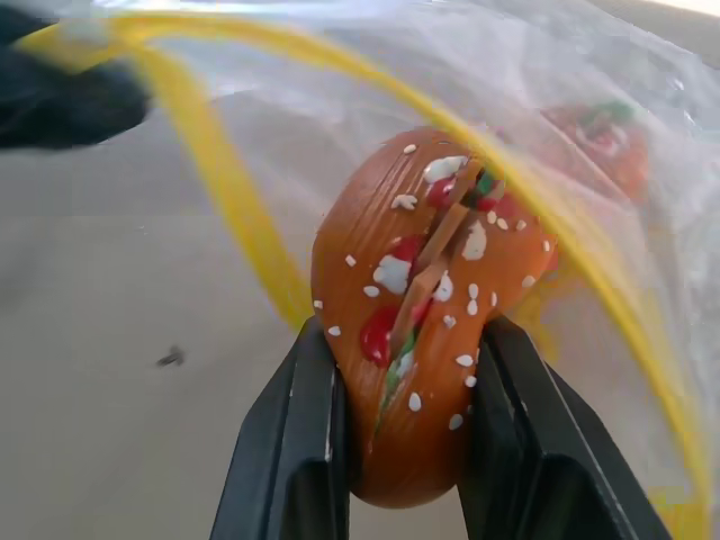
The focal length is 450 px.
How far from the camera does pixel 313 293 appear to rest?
2.95 inches

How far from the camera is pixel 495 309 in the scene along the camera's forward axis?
70mm

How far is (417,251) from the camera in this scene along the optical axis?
0.067 meters

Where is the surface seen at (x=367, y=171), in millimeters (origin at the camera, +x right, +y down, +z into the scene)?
(2, -18, 78)

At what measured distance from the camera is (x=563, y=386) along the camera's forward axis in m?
0.065

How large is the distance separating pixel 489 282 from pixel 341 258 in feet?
0.077

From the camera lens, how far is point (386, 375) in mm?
64

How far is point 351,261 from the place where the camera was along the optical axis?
0.070 meters

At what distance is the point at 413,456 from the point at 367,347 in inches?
0.68

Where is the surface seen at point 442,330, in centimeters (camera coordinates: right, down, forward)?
(1.3, 0.9, 6.4)

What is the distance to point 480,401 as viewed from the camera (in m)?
0.064

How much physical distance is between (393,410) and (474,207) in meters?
0.033

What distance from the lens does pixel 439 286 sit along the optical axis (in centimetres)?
6.5

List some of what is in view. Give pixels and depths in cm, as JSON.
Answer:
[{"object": "orange snack", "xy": [416, 304], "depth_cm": 6.5}]
